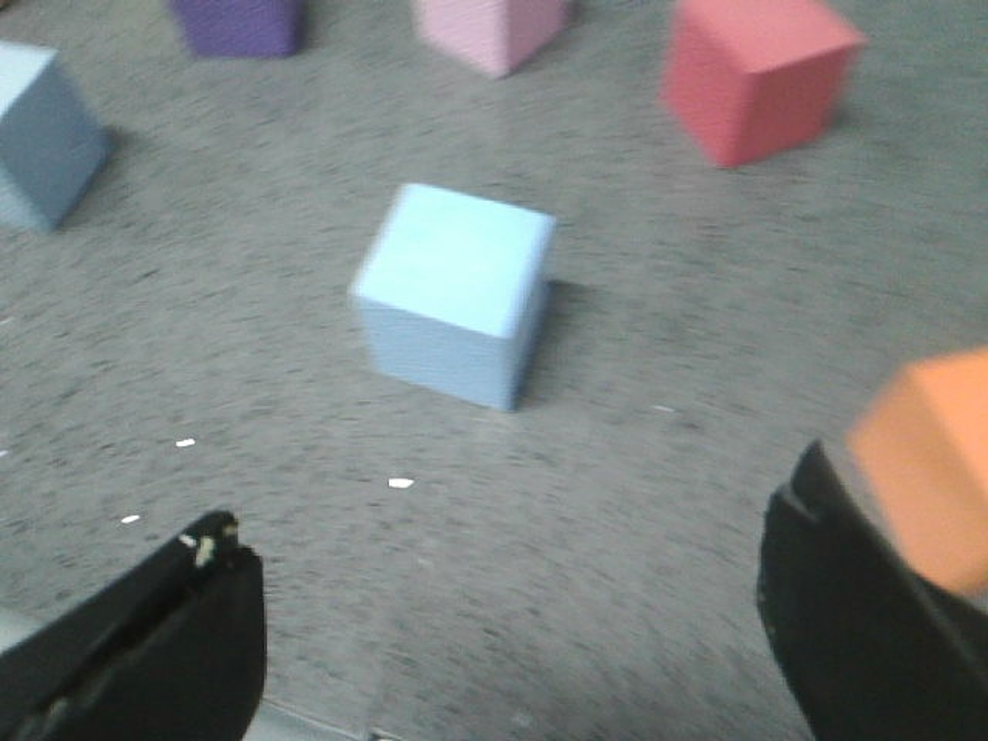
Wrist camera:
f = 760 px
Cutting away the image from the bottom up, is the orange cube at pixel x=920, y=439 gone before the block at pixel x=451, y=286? yes
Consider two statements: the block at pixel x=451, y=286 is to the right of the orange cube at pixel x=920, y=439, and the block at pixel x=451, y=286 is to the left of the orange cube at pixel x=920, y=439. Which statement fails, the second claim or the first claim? the first claim
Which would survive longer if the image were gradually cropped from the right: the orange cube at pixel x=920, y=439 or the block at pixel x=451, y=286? the block
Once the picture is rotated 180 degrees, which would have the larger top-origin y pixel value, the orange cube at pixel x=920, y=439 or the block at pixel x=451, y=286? the block
